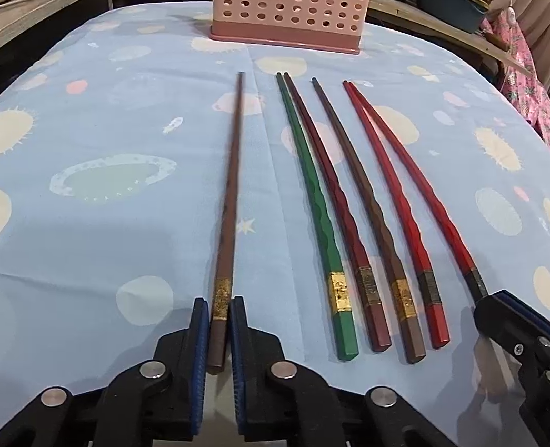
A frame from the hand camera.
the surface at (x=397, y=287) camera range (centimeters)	14.7
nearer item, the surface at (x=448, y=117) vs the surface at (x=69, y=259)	surface at (x=69, y=259)
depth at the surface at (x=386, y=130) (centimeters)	23.6
